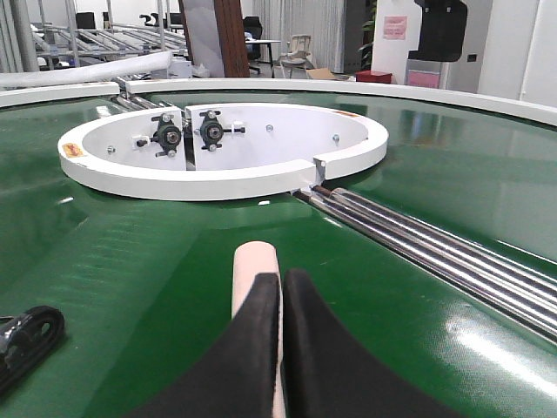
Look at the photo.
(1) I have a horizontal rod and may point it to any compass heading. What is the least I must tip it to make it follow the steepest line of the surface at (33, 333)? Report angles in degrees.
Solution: roughly 69°
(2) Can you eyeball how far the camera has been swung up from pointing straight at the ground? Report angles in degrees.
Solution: roughly 66°
